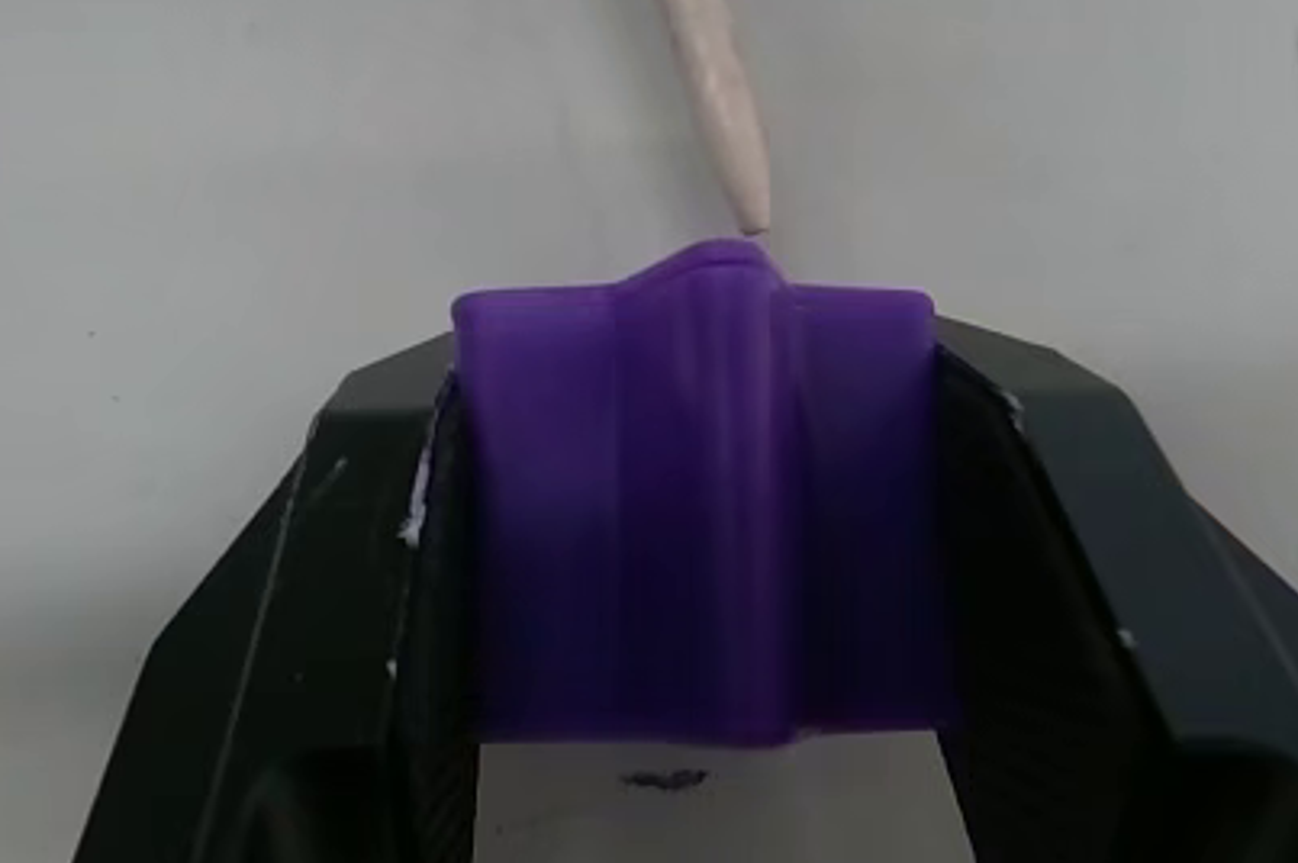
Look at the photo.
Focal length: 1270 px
Query: How wide do my fingers need to spread to hold the purple block?
Result: Approx. 2.9 centimetres
Query: From this vantage point, how far off is the purple block?
Result: Approx. 7.7 centimetres
